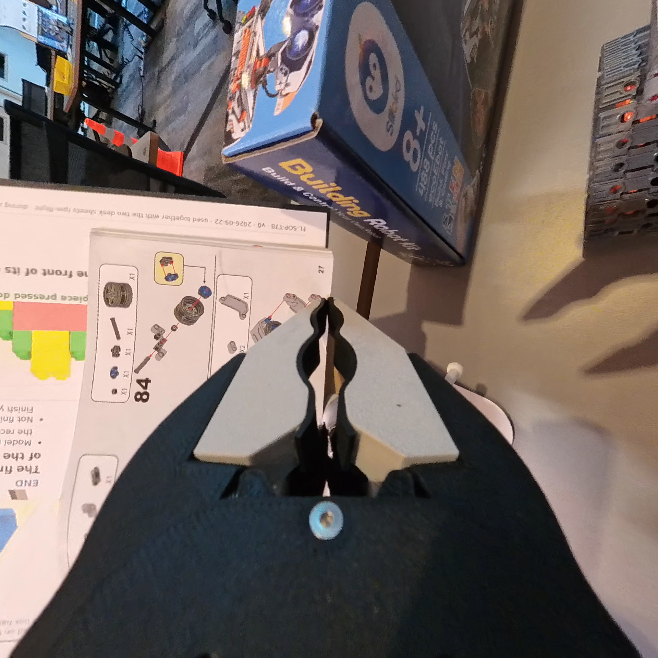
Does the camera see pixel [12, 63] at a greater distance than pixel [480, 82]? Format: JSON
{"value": true}
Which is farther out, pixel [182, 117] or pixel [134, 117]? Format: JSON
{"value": "pixel [134, 117]"}
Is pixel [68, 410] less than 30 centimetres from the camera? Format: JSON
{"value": true}
